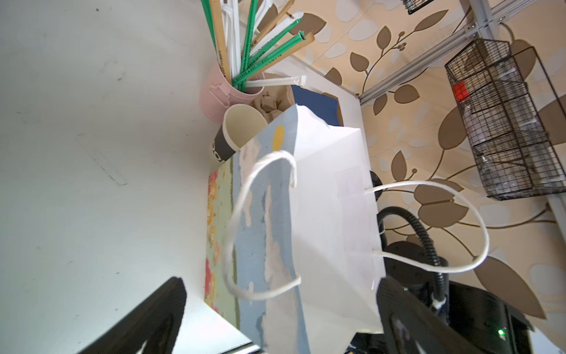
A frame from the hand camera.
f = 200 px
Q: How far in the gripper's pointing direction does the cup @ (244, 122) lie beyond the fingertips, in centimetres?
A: 29.2
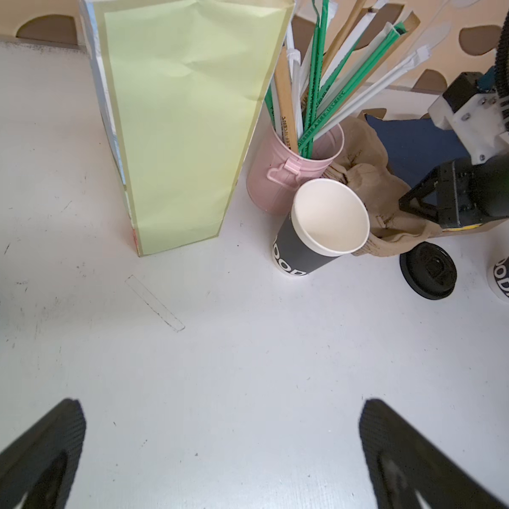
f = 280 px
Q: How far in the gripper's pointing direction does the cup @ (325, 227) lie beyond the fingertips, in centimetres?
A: 22.3
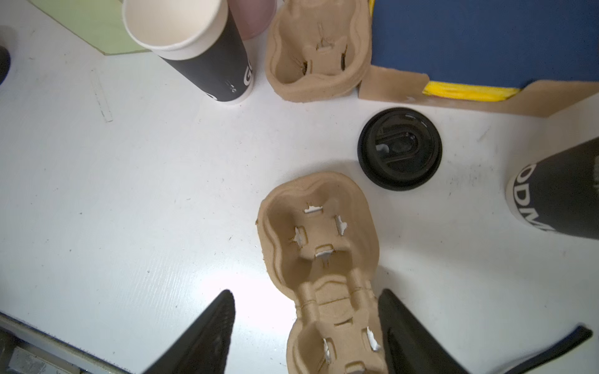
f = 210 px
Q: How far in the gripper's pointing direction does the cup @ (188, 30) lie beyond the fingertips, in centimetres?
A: 13.7
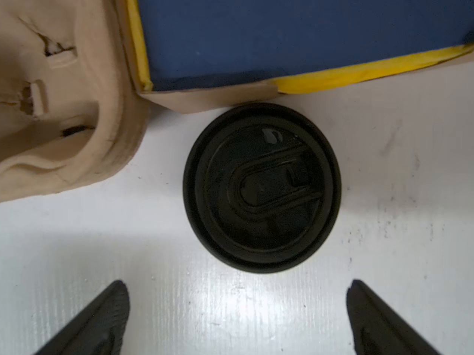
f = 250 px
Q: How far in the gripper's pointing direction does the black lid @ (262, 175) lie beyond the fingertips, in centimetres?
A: 6.0
